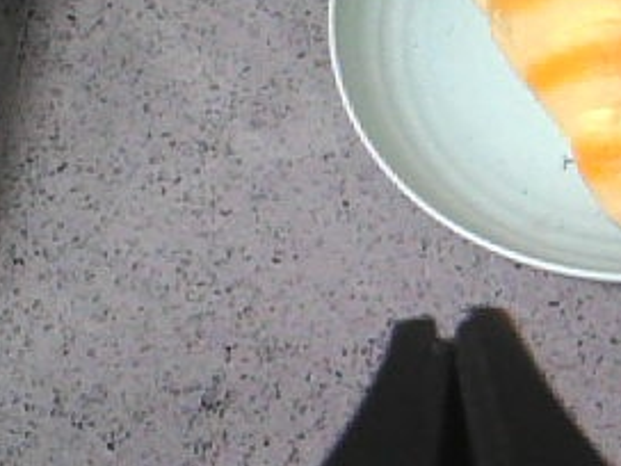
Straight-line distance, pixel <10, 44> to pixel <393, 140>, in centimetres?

16.4

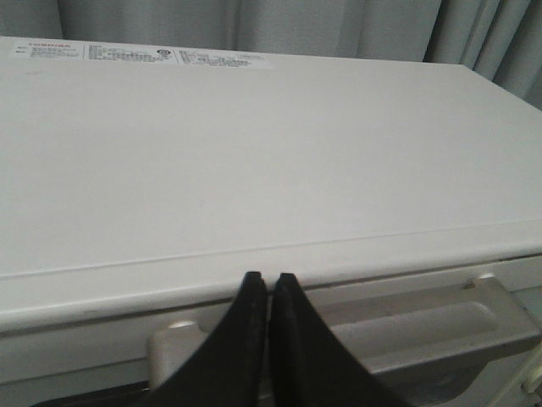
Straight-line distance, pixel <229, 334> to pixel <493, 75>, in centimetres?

58.3

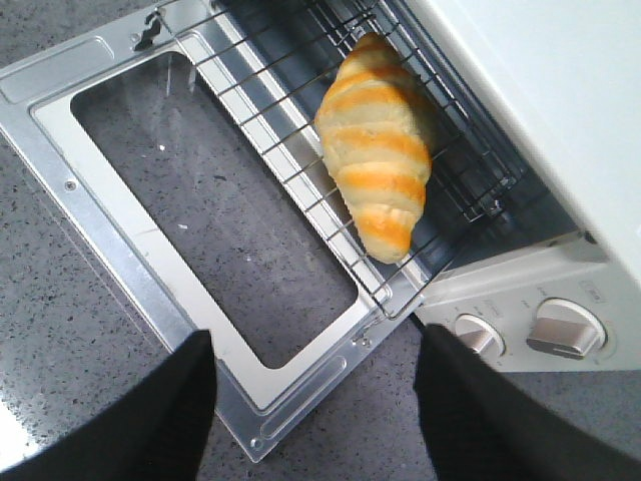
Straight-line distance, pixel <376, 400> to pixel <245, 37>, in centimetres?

28.7

